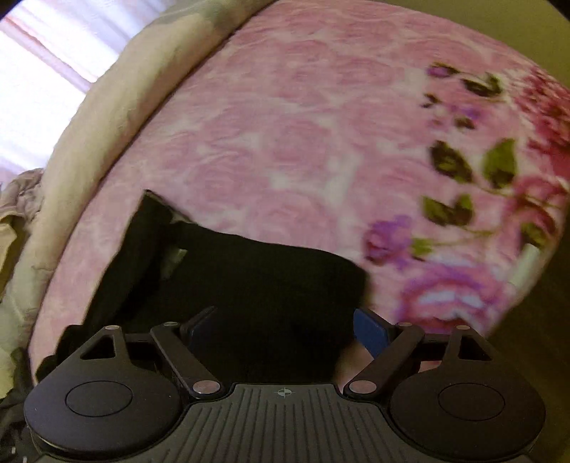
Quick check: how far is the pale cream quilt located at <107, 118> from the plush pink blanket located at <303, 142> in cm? Straight line: 57.0 cm.
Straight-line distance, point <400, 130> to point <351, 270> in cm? Around 19.5 cm, point to point.
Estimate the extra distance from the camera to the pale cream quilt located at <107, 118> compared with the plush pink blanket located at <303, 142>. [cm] My estimate is 19.0 cm.
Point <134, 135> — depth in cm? 57.7 cm.
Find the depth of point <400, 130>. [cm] The depth is 29.6 cm.
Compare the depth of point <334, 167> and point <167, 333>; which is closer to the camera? Point <167, 333>, it seems.
